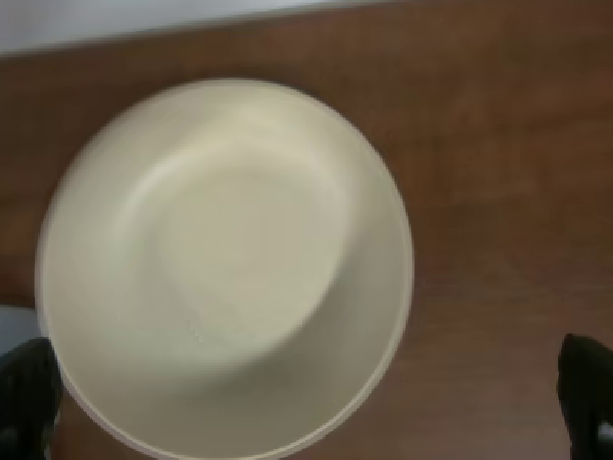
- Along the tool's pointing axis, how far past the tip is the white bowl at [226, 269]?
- 18.6 centimetres.
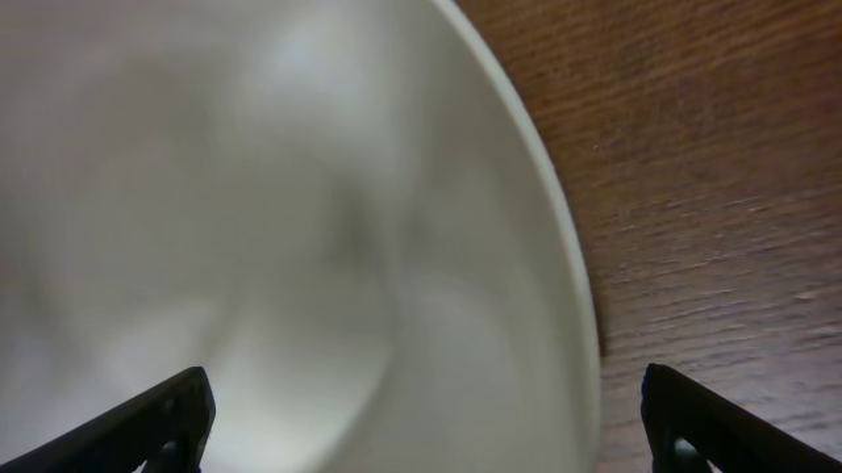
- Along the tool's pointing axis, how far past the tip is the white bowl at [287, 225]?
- 4.2 centimetres.
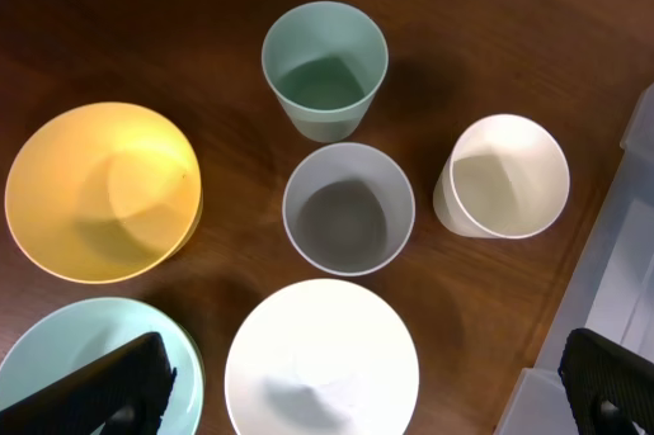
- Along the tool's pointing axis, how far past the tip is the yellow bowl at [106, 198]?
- 20.4 centimetres.
